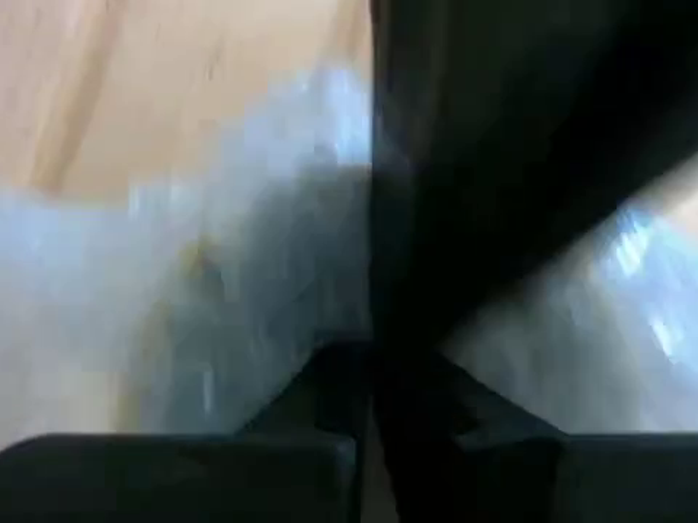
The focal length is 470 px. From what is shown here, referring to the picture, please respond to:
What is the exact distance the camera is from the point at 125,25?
0.162 metres

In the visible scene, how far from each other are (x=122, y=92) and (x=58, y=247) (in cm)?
5.8

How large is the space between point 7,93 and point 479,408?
0.178m

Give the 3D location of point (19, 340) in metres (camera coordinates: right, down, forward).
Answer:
(-0.105, 0.025, 0.146)

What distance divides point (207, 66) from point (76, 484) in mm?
161

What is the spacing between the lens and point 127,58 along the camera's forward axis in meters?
0.162

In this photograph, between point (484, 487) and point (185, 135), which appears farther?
point (185, 135)

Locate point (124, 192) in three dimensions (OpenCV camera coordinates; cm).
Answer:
(-7.7, -2.4, 16.0)

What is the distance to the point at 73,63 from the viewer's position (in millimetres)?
159

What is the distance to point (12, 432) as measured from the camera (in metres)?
0.146

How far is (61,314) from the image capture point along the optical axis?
0.146 meters

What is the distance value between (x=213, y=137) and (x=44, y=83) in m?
0.059

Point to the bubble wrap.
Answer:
(294, 334)

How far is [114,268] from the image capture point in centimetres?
14.9

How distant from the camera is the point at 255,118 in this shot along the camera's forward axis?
168mm

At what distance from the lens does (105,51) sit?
0.527 ft

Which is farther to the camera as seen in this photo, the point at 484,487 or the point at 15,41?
the point at 15,41
